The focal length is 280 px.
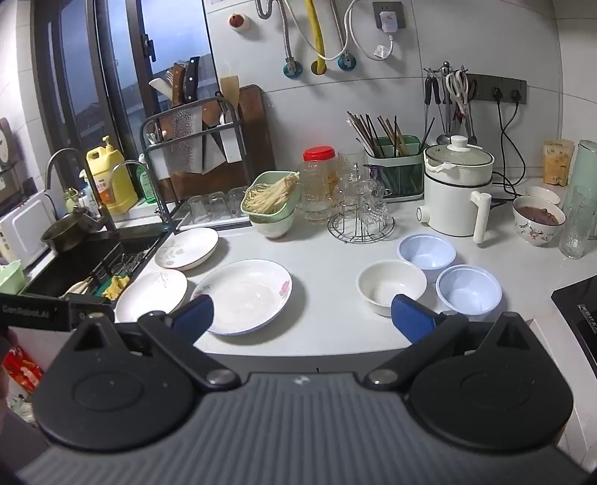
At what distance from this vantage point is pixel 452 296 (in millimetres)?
440

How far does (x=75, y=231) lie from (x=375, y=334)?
1.23 metres

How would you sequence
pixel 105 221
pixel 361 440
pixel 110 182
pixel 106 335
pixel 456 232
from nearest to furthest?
1. pixel 361 440
2. pixel 106 335
3. pixel 456 232
4. pixel 110 182
5. pixel 105 221

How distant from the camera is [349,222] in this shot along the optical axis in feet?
2.35

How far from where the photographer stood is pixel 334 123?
78.4cm

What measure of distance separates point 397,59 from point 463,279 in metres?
0.63

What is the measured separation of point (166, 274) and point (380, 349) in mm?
496

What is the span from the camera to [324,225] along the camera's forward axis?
0.73 metres

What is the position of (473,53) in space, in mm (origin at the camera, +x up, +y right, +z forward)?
(553, 533, 610)

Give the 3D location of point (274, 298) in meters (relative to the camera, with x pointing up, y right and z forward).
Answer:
(-0.127, -0.053, 0.506)

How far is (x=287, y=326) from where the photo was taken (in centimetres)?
45.4

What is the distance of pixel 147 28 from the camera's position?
74.4 centimetres

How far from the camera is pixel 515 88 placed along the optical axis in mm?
630

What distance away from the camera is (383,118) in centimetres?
76.1

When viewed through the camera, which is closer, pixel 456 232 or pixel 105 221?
pixel 456 232

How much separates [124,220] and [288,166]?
0.77m

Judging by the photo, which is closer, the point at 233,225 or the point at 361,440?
the point at 361,440

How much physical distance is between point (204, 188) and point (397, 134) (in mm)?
599

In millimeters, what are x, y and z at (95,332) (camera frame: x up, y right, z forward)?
(-33, -68, 67)

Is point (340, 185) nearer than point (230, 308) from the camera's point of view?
No

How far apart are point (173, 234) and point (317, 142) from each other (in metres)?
0.55

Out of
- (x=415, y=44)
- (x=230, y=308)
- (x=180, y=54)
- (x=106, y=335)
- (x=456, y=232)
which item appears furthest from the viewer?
(x=180, y=54)

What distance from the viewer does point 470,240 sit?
22.07 inches
